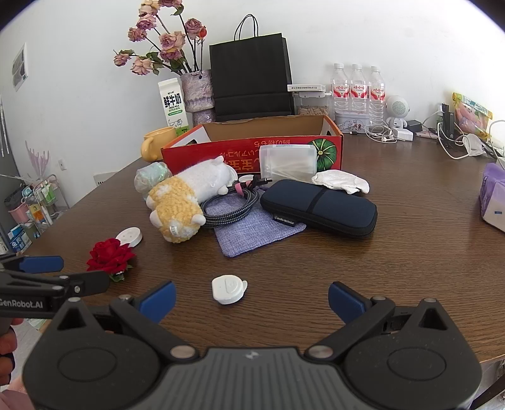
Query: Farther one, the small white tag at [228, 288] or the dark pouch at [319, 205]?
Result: The dark pouch.
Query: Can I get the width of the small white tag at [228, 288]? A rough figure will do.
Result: 3 cm.
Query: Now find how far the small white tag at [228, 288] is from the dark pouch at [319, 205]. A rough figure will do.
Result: 14 cm.
